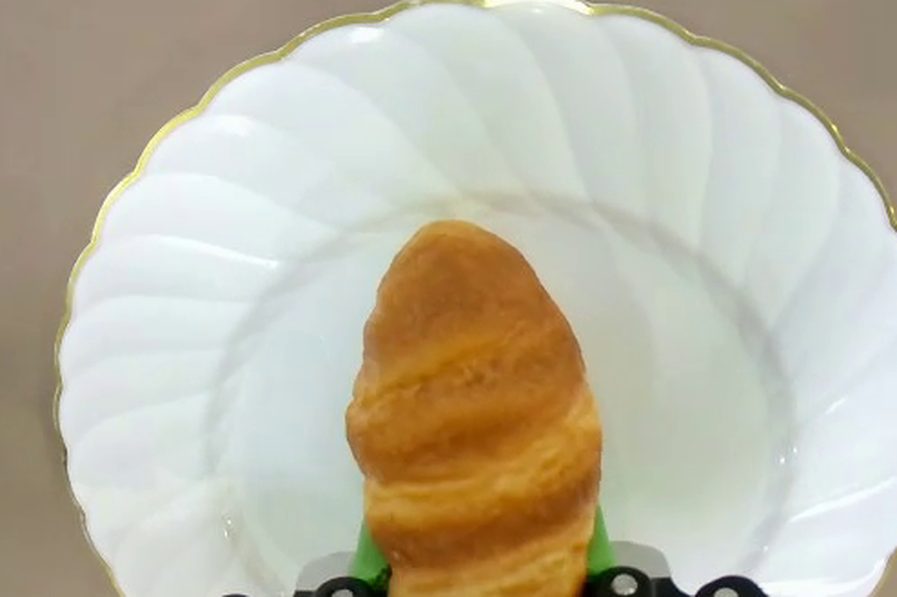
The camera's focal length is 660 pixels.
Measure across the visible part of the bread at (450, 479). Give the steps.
Actual size ≈ 4.0 cm
Edges: (364, 484), (600, 471)
Size in the image = √((600 − 364)² + (484 − 471)²) = 236 px
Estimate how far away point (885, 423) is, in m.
0.127
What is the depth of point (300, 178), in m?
0.123
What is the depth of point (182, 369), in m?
0.140
